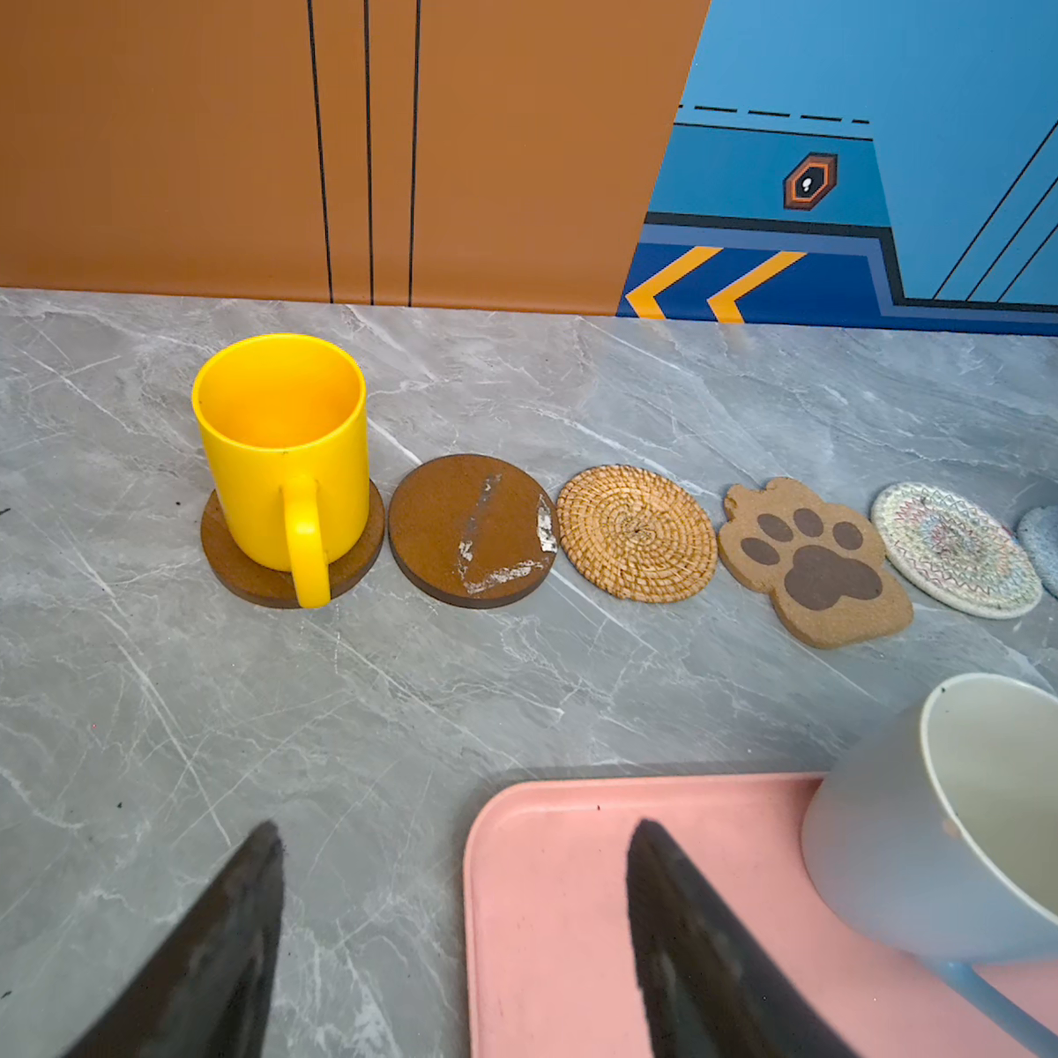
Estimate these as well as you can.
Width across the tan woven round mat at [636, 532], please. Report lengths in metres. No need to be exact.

0.11 m

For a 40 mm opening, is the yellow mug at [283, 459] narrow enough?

No

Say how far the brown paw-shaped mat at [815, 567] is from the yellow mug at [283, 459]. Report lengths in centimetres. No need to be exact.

33 cm

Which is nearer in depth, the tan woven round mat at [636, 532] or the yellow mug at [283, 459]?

The yellow mug

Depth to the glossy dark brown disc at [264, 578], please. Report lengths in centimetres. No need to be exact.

34 cm

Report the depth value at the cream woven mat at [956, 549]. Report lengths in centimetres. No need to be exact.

40 cm

